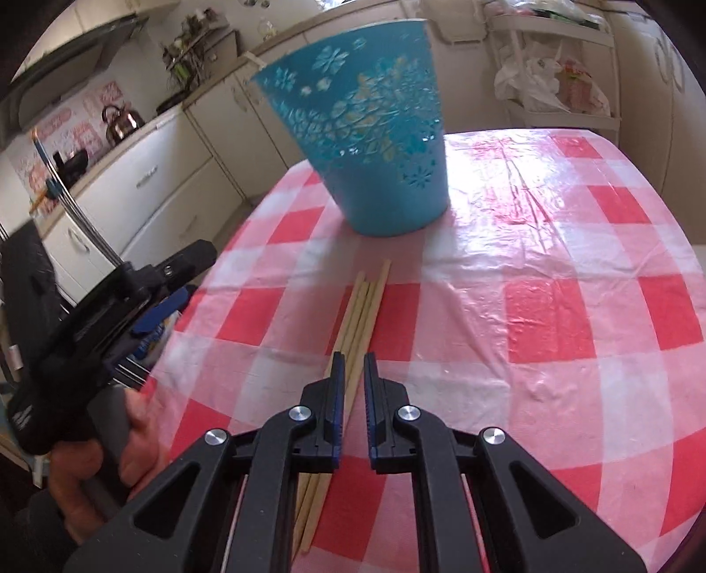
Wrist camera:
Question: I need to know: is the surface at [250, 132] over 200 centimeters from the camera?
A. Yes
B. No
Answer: B

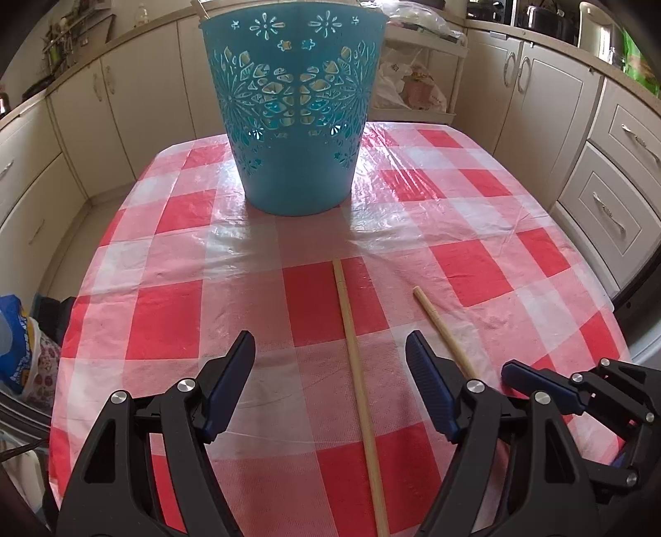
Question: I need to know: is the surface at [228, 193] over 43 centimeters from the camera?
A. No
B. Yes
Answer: A

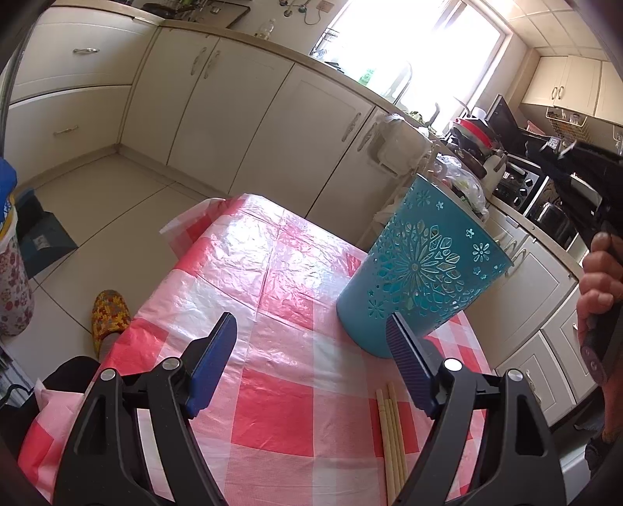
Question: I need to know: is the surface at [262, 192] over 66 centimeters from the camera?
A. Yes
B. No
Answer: A

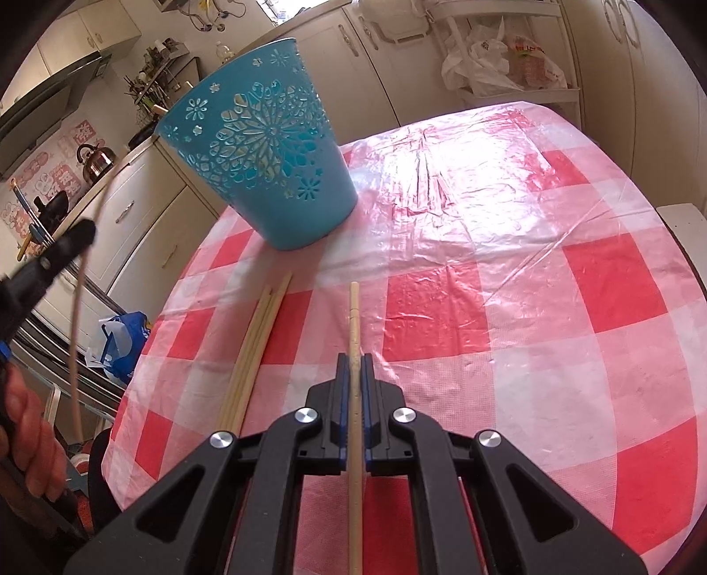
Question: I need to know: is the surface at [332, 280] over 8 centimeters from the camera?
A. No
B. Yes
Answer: B

